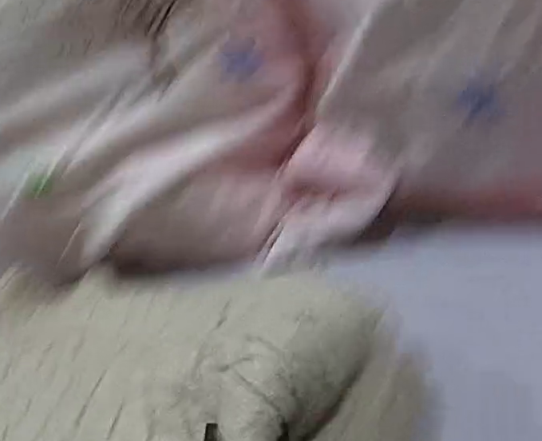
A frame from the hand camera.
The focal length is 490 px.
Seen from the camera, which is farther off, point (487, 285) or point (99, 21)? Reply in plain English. I think point (99, 21).
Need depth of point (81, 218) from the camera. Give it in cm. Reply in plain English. 27.2 cm from the camera.
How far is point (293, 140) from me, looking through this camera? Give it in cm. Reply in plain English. Approximately 26.6 cm.
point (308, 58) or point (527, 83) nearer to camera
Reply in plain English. It's point (527, 83).
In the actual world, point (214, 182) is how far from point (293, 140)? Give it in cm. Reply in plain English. Close to 4.9 cm.
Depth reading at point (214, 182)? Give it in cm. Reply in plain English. Estimated at 25.4 cm.
